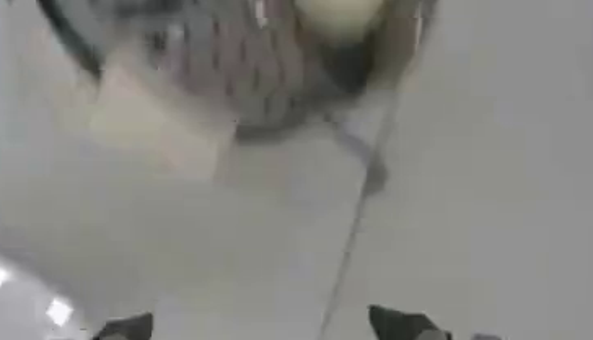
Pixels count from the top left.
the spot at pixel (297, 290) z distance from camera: 57 centimeters
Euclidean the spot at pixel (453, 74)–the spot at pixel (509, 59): 7 centimeters
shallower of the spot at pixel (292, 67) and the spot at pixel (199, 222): The spot at pixel (292, 67)
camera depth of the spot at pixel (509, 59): 56 centimeters
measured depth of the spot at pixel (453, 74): 62 centimeters
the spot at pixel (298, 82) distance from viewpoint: 42 centimeters
